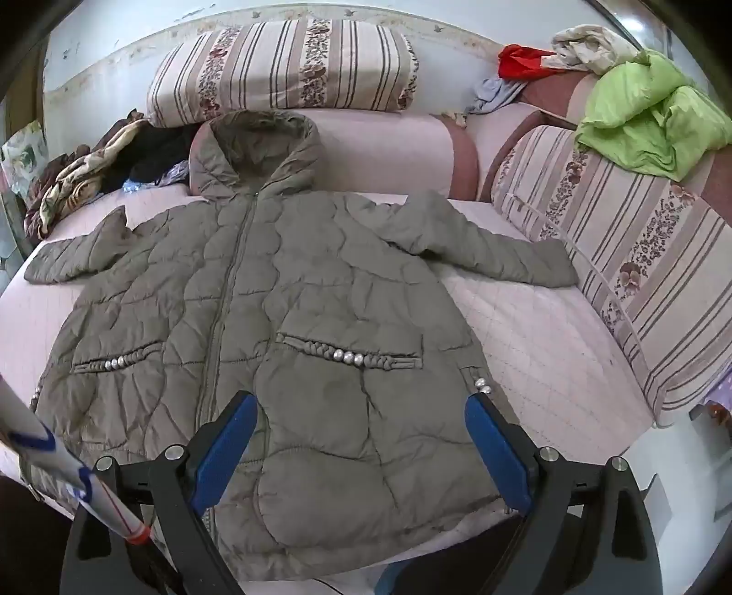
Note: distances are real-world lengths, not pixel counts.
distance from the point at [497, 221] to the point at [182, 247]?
68.6 centimetres
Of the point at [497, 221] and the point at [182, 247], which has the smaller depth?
The point at [182, 247]
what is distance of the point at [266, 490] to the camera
15.3 centimetres
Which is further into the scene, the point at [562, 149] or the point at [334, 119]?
The point at [334, 119]
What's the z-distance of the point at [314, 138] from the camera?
50.1 centimetres
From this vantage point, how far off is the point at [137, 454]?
14.5 centimetres
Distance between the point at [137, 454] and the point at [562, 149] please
85.2 centimetres
